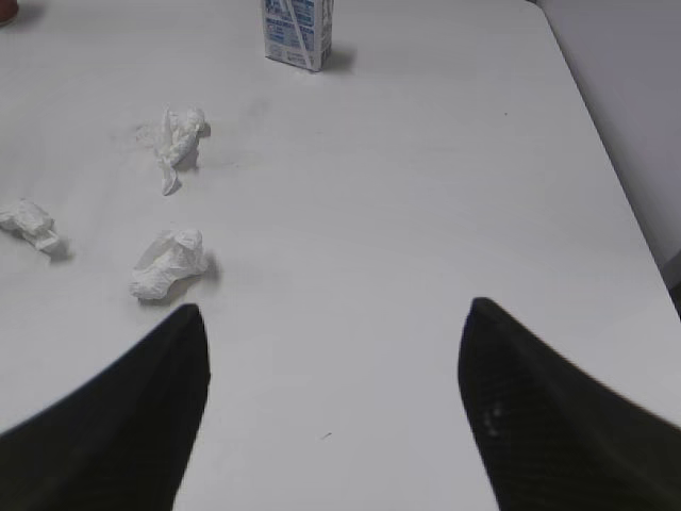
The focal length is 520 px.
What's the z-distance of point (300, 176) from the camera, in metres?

0.453

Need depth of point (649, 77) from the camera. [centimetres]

48.0

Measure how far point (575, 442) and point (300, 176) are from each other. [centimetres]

39.6

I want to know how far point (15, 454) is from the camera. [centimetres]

6.6

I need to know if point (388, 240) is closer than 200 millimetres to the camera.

No

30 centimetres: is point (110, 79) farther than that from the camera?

Yes

